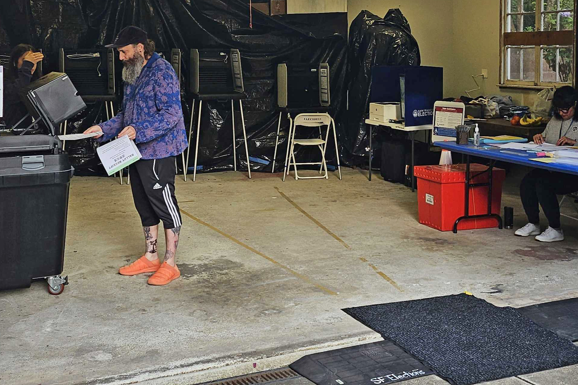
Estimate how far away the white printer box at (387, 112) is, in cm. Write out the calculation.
Edge pixels: (368, 112), (401, 112)
Real span ≈ 34.7 cm
Apparent span = 401 - 368 = 33 px
Focal length ≈ 790 px
Depth = focal length × real span / apparent span = 790 × 34.7 / 33 = 830.7 cm
